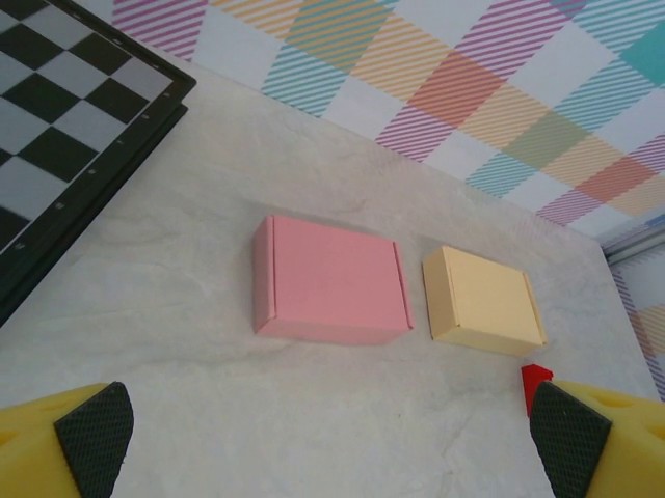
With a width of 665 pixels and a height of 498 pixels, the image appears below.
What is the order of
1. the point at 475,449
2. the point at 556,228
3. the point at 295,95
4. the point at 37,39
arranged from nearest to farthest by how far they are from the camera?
the point at 37,39 → the point at 475,449 → the point at 295,95 → the point at 556,228

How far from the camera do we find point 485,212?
0.653 metres

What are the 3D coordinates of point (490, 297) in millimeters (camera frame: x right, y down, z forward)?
(198, 56, 490)

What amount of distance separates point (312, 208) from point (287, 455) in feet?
0.850

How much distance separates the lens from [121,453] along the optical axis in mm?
89

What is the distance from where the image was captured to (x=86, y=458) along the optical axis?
7.7 centimetres

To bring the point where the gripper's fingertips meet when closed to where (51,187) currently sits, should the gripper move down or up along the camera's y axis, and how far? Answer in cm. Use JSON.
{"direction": "up", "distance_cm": 8.2}

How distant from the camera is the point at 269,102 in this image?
1.706 ft

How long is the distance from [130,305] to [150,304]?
15mm

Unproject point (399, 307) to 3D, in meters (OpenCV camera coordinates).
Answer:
(0.073, 0.057, 0.407)

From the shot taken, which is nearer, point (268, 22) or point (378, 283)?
point (378, 283)

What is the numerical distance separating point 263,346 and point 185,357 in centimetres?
6.9

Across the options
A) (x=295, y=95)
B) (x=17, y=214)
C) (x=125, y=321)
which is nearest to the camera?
(x=17, y=214)

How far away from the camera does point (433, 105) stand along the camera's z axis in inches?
21.12

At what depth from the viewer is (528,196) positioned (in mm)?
694

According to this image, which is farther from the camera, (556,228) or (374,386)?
(556,228)

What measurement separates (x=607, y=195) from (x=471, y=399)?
18.79 inches

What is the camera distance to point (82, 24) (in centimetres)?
37.9

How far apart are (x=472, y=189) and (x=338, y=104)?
0.275 metres

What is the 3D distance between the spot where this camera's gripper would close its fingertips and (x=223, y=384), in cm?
26.5

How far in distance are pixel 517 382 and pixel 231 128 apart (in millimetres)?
465

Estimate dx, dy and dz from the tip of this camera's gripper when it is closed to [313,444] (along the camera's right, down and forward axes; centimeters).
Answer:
(-1.2, 13.0, 25.3)

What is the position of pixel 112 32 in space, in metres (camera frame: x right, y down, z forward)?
(-0.208, -0.212, 0.392)

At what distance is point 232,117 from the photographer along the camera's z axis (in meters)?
0.476

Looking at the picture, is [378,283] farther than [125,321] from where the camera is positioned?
Yes

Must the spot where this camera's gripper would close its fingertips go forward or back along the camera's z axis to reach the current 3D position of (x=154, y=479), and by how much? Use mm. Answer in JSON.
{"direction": "forward", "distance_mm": 187}

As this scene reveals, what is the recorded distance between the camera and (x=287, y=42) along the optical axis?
0.463 meters
